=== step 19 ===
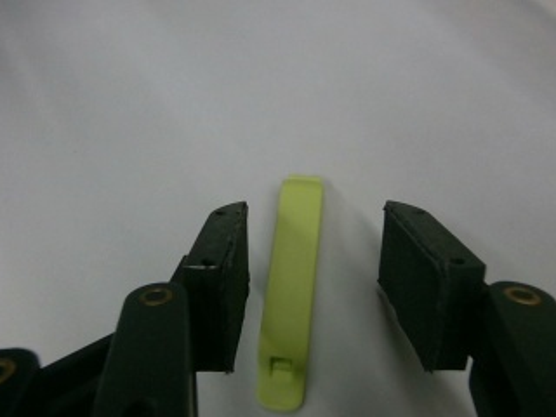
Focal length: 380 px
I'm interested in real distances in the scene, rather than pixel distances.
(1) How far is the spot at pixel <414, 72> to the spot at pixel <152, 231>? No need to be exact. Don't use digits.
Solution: eleven centimetres
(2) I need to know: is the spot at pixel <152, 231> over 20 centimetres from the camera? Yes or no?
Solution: no
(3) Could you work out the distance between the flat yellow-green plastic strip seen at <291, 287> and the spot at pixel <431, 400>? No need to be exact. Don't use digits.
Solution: five centimetres
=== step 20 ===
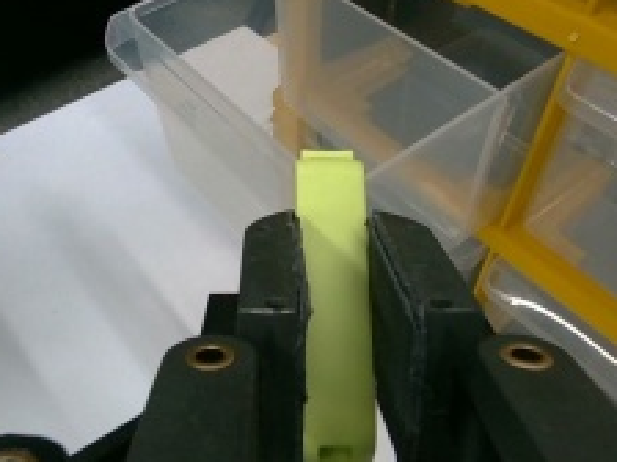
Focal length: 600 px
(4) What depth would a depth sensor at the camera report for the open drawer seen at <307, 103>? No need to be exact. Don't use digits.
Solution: twenty-nine centimetres
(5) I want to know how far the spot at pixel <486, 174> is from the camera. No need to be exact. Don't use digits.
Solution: twenty-one centimetres
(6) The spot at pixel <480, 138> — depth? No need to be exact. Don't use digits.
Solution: nineteen centimetres
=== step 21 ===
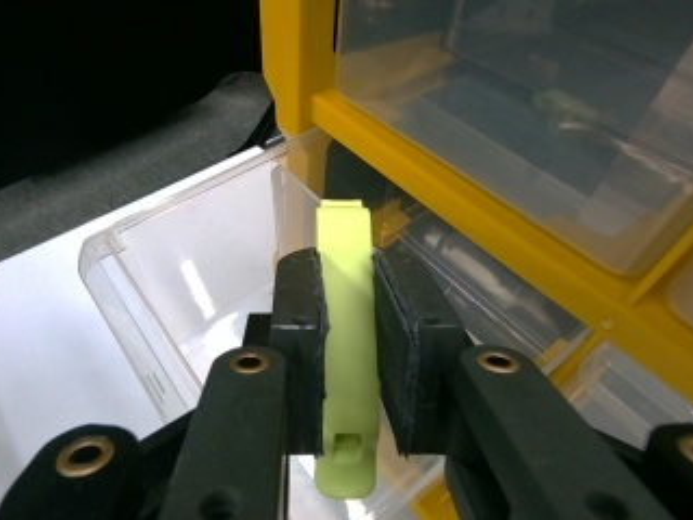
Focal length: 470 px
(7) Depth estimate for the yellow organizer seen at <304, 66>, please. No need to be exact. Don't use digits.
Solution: seventeen centimetres
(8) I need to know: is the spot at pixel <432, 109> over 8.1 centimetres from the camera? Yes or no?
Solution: yes
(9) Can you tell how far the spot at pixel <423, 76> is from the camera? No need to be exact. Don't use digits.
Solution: fourteen centimetres
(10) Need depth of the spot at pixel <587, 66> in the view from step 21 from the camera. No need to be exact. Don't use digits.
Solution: eleven centimetres
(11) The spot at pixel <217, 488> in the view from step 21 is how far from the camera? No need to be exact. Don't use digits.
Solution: five centimetres
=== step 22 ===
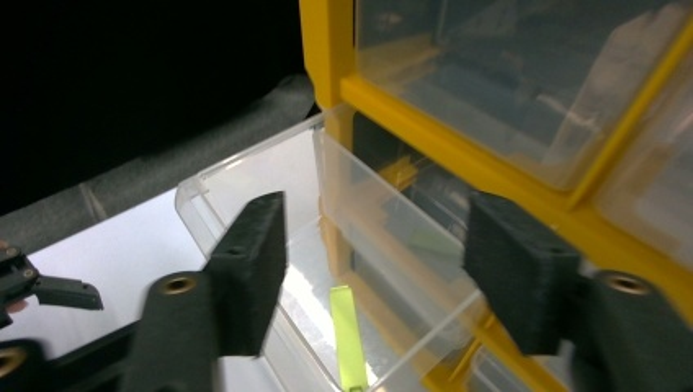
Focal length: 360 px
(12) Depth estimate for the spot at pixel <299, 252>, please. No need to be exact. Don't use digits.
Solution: thirty-seven centimetres
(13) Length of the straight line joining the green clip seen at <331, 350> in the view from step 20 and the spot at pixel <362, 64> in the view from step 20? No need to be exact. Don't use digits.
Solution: seventeen centimetres
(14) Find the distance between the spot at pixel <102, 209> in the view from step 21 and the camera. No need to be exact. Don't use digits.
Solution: one hundred twenty-three centimetres
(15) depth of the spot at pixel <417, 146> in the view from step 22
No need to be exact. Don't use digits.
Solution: sixteen centimetres
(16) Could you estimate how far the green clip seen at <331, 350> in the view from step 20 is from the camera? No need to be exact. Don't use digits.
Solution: nine centimetres
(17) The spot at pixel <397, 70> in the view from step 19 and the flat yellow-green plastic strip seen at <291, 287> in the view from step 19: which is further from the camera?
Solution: the spot at pixel <397, 70> in the view from step 19
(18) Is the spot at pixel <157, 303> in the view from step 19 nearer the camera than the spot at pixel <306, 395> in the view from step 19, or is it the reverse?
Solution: the spot at pixel <157, 303> in the view from step 19
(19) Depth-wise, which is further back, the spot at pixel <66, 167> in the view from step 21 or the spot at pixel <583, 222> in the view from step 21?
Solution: the spot at pixel <66, 167> in the view from step 21
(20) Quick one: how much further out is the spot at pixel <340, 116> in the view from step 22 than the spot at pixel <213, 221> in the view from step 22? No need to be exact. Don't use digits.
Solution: five centimetres
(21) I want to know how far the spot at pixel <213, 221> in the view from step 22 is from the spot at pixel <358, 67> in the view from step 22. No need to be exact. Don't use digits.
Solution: ten centimetres
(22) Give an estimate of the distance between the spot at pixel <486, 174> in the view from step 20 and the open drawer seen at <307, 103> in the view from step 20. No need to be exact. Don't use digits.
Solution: eleven centimetres
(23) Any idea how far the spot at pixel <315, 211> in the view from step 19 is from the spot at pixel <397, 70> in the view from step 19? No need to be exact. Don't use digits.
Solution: seven centimetres
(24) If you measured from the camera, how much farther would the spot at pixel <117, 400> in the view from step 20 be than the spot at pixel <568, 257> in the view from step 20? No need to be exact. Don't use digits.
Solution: nine centimetres
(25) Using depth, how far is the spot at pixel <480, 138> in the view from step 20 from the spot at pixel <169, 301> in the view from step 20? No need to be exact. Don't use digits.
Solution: twenty-four centimetres
